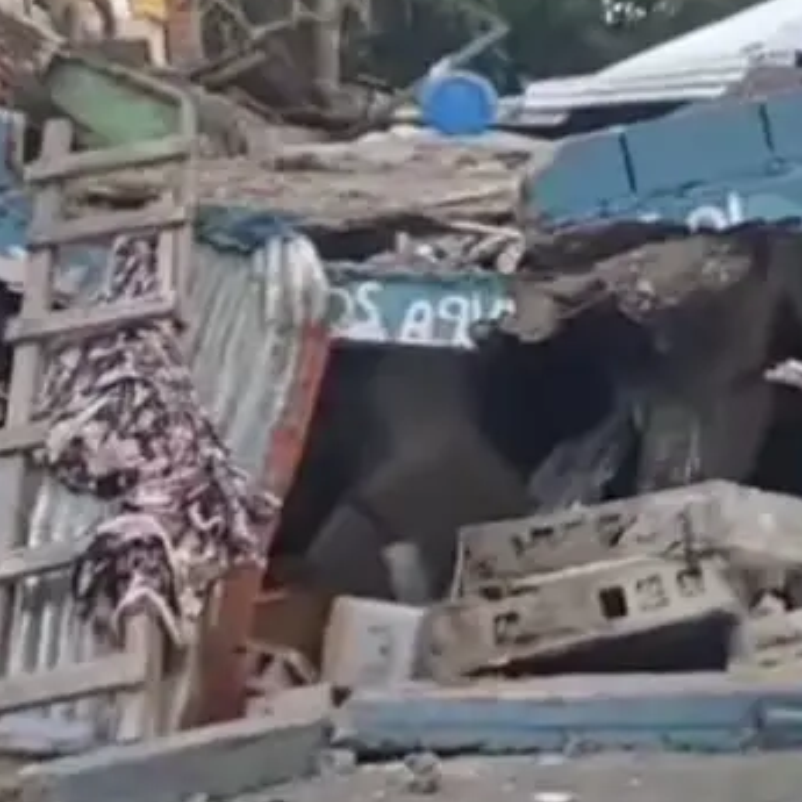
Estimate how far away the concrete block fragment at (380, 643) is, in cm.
650.8
